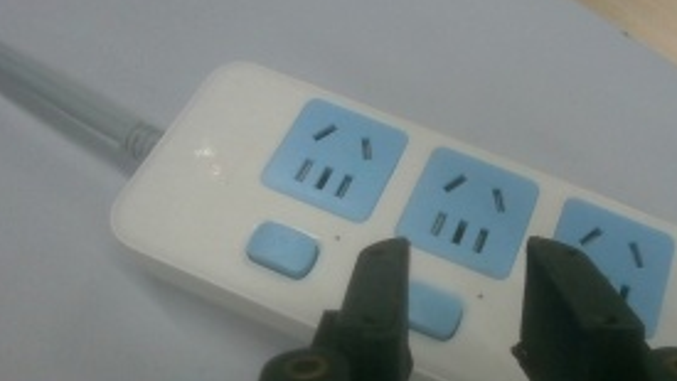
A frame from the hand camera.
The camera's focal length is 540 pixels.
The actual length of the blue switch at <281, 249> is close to 1.9 centimeters.
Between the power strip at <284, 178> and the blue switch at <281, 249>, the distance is 2.3 centimeters.
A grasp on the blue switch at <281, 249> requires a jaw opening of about 1.1 centimeters.
